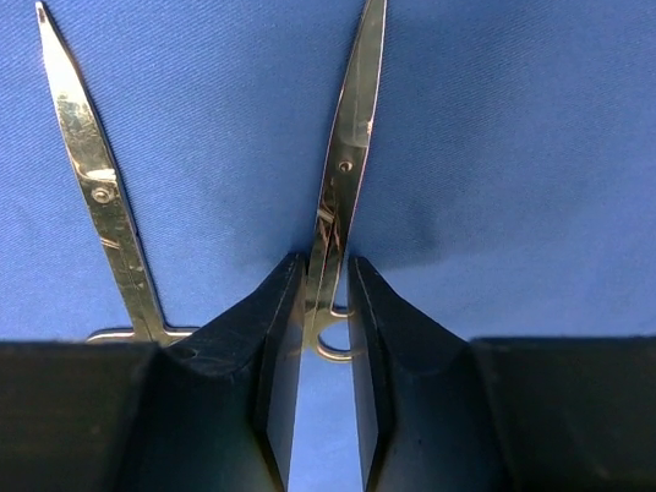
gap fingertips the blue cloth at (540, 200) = 67 millimeters
